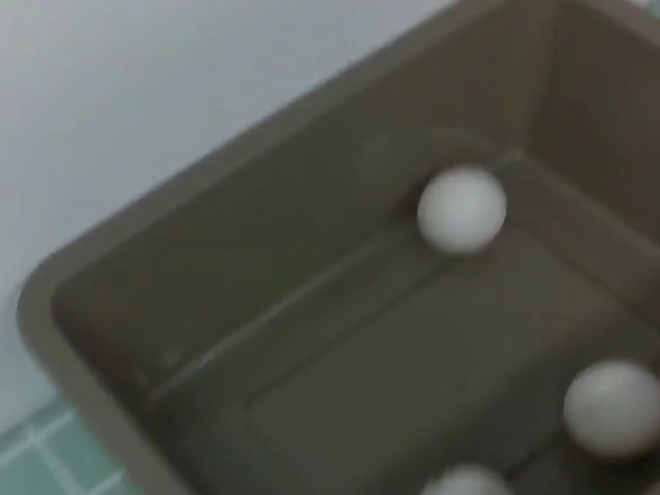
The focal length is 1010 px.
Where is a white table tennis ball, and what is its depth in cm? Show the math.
Location: (615, 404)
Edge pixels: (580, 373), (652, 446)
Size in pixels = sqrt((652 - 580)^2 + (446 - 373)^2) = 103 px
Actual size ≈ 4.2 cm
Distance = focal length * actual size / size in pixels = 1010 * 4.2 / 103 = 41.2 cm
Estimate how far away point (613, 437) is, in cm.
42.7
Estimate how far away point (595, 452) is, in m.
0.437
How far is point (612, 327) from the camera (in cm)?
47.3
